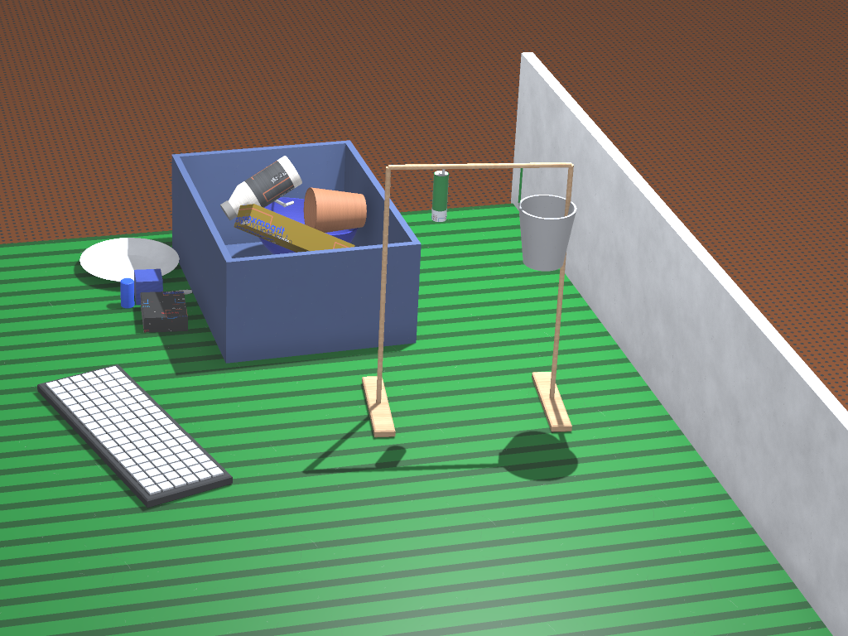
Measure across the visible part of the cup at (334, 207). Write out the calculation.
True span ≈ 6.5 cm
Edges: (332, 231), (337, 191)
Apparent span = √((337 − 332)² + (231 − 191)²) = 40 px
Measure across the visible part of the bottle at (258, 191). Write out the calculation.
True span ≈ 13.1 cm
Edges: (224, 213), (294, 168)
Apparent span = √((294 − 224)² + (213 − 168)²) = 83 px
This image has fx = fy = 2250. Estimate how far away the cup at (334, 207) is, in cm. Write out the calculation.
Depth = focal length × true span ÷ apparent span = 2250 × 6.5 ÷ 40 = 365.6 cm
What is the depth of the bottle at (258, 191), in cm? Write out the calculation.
Depth = focal length × true span ÷ apparent span = 2250 × 13.1 ÷ 83 = 355.1 cm
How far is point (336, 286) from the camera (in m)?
3.380
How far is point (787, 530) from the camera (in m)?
2.938
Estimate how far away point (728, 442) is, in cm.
310.4
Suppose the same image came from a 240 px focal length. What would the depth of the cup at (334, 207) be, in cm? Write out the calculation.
Depth = focal length × true span ÷ apparent span = 240 × 6.5 ÷ 40 = 39.0 cm
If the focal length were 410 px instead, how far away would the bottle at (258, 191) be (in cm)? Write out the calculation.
Depth = focal length × true span ÷ apparent span = 410 × 13.1 ÷ 83 = 64.7 cm
